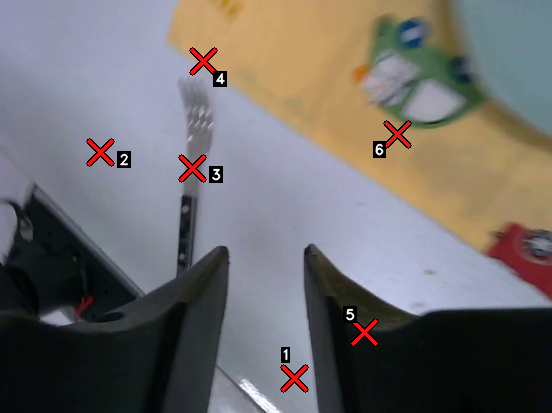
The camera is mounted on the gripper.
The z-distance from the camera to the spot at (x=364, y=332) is 5.0 cm.
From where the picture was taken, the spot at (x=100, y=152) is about 32.2 cm away.
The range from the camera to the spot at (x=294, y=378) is 28.9 cm.
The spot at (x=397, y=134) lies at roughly 22.6 cm from the camera.
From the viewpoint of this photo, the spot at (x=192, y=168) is 28.4 cm away.
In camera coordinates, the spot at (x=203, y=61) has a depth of 26.7 cm.
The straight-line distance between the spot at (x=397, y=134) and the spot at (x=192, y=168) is 16.3 cm.
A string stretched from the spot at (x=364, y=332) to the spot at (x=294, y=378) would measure 27.1 cm.
